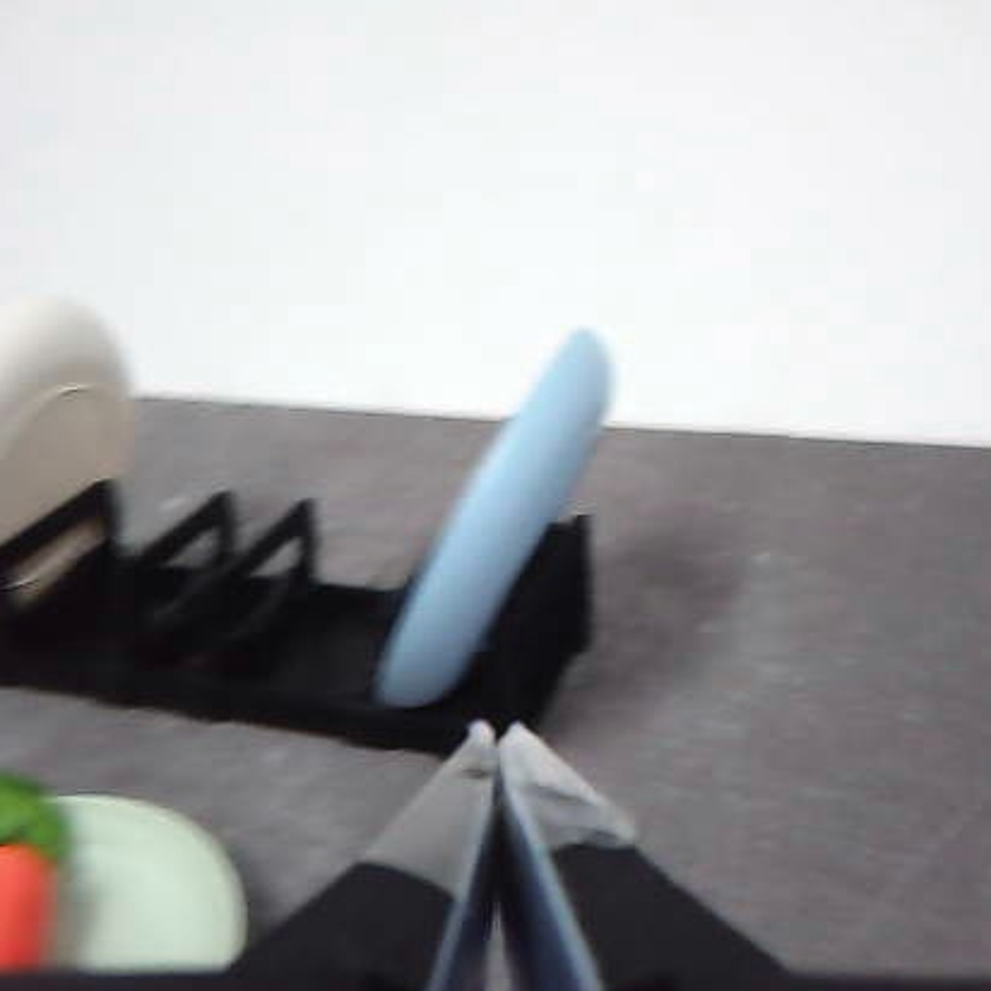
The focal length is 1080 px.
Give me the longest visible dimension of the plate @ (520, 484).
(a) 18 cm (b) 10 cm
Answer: a
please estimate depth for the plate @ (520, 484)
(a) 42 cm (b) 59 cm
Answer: a
